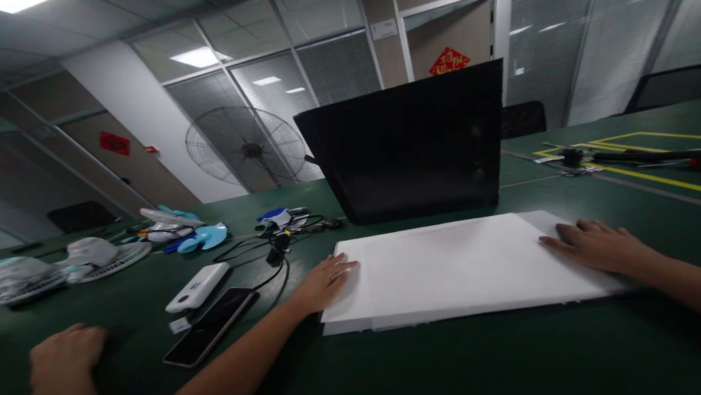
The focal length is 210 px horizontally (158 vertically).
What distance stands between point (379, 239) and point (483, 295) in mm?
261

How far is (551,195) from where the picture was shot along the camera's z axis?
529 mm

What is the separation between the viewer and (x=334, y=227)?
2.195 feet

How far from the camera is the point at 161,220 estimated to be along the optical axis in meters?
0.960

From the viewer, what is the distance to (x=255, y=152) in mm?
1806

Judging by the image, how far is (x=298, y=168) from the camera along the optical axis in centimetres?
343.6

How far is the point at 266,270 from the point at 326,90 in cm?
306.8

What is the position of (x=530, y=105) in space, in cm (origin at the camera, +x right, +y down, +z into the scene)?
(135.5, -92.6, 147.9)

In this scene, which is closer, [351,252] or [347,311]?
[347,311]

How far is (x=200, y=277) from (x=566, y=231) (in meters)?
0.840

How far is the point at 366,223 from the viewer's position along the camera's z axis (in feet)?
2.056

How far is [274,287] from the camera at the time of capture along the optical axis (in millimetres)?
478

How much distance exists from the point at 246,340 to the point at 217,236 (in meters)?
0.618

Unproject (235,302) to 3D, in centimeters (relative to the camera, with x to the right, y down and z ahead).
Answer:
(-23.9, 29.2, 45.1)

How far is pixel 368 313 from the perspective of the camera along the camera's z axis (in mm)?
330

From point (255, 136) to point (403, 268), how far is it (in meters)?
1.752

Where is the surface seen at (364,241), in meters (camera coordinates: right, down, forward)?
(0.037, 0.152, 0.535)

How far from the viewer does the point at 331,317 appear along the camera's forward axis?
0.345m

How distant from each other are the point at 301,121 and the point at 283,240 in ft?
1.502
